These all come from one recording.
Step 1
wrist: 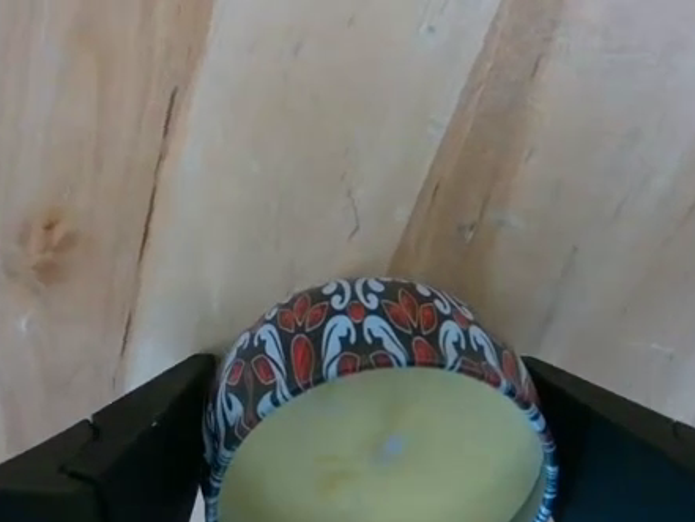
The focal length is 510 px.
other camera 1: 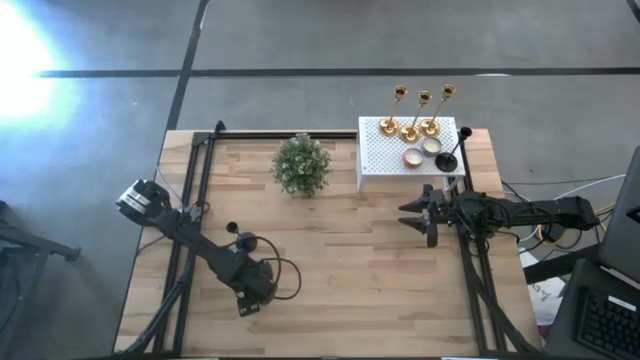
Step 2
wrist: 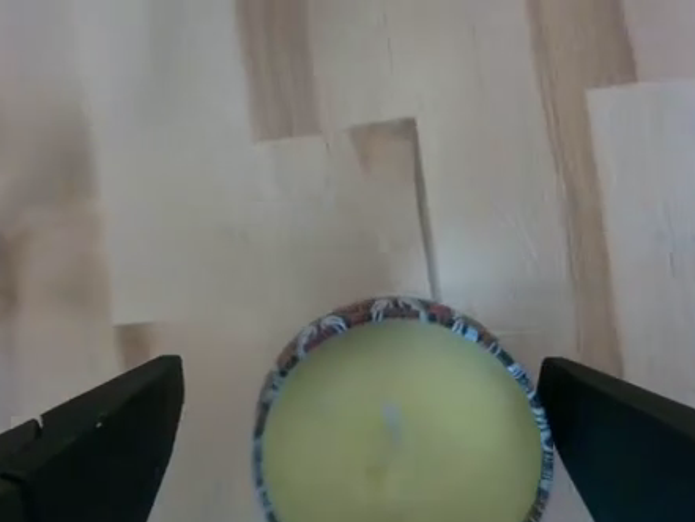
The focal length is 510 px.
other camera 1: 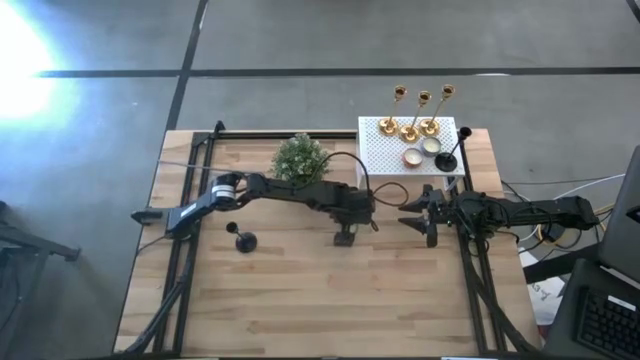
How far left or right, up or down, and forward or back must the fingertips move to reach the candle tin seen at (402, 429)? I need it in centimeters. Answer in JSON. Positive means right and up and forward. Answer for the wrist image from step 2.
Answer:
{"right_cm": 0.7, "up_cm": -0.7, "forward_cm": -0.9}
